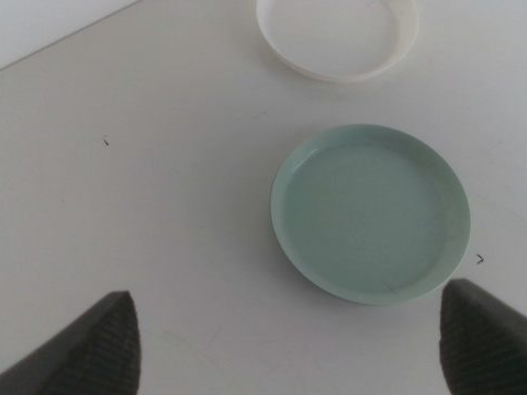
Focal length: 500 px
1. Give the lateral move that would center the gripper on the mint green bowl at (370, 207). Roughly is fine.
0.09 m to the right
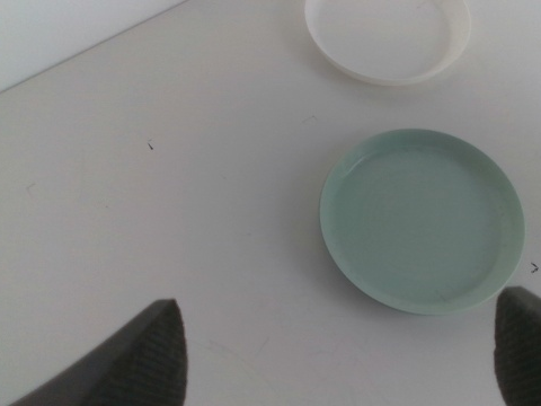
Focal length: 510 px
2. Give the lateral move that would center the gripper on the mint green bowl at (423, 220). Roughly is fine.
0.09 m to the right
